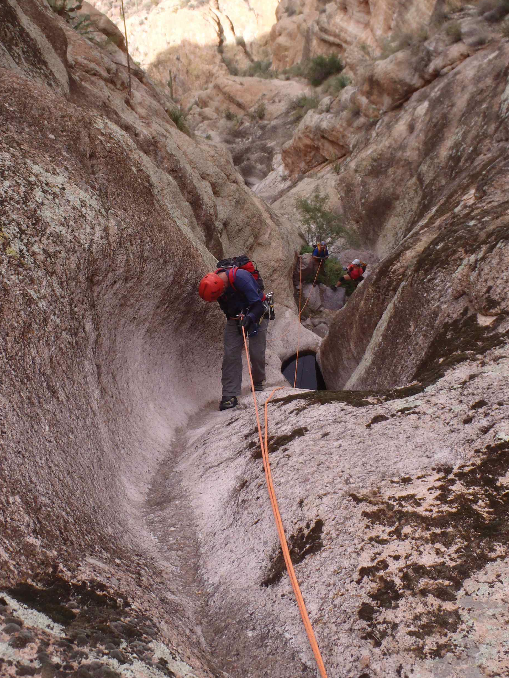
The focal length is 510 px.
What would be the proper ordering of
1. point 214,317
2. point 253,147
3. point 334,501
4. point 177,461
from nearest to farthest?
point 334,501 → point 177,461 → point 214,317 → point 253,147

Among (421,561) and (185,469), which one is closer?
(421,561)

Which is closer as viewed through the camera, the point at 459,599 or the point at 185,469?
the point at 459,599

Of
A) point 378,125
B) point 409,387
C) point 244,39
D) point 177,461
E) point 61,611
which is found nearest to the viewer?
point 61,611

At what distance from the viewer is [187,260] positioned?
6.62 meters

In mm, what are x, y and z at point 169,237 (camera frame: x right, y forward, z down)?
(-1052, 6252, -1261)

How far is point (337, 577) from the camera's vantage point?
8.79ft

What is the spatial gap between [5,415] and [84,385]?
1.17m

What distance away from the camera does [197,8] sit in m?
42.7

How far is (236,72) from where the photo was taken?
135 feet

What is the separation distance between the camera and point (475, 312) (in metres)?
4.75

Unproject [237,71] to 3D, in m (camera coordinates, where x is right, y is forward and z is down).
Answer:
(-1.40, 41.30, -22.27)

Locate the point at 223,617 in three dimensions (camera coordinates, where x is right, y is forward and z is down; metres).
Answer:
(-0.17, 2.85, 1.50)

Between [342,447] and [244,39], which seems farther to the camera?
[244,39]

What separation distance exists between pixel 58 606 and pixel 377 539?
5.18 ft

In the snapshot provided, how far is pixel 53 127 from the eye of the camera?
4921mm

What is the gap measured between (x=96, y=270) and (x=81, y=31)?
8899mm

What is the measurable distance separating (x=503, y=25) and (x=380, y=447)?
15.5 m

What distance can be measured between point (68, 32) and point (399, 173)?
10232 mm

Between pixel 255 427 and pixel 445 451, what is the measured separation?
1.96 meters

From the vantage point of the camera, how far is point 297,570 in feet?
9.32

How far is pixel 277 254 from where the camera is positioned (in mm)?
13329

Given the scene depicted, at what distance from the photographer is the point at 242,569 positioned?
3101 millimetres
